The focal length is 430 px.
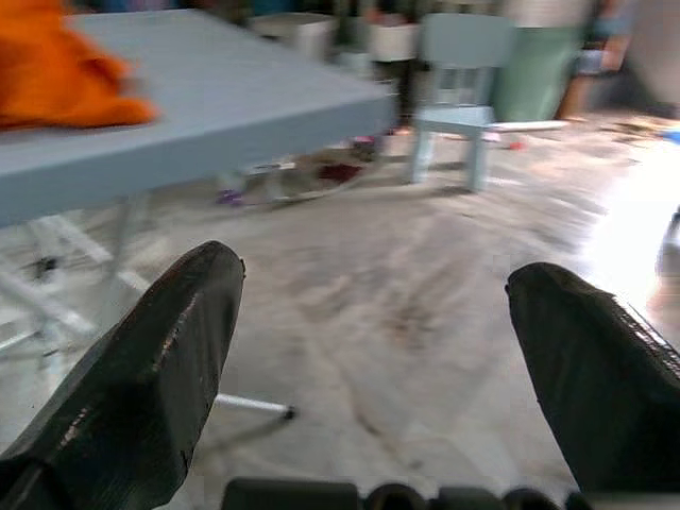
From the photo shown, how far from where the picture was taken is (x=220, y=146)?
1.305 feet

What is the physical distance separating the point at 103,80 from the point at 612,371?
0.477 metres

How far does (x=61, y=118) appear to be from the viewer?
0.375 meters

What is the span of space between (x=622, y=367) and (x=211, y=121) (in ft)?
1.325

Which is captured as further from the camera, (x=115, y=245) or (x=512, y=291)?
(x=115, y=245)

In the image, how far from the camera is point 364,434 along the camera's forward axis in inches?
36.32

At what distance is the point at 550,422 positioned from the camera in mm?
87

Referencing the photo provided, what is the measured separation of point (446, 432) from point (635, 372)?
3.145ft

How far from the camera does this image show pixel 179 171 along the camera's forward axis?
388 millimetres

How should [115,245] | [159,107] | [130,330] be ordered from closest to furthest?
[130,330] < [159,107] < [115,245]

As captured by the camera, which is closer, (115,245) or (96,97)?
(96,97)

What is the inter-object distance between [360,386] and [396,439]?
0.147m

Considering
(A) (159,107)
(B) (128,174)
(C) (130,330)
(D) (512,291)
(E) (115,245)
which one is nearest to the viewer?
(C) (130,330)

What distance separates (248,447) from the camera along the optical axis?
35.27 inches

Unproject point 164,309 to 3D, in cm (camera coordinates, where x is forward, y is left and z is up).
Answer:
(7.0, 2.9, -0.9)

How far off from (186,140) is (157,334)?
1.159 feet

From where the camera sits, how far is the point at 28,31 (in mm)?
377

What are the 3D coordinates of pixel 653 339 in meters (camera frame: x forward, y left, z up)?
(0.068, -0.049, -0.014)

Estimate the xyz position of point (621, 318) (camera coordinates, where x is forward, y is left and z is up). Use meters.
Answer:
(0.072, -0.046, -0.011)

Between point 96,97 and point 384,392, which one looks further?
point 384,392

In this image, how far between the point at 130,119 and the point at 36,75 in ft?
0.256

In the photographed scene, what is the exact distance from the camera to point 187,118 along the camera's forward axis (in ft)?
1.362

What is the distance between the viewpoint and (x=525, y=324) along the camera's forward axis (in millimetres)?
97
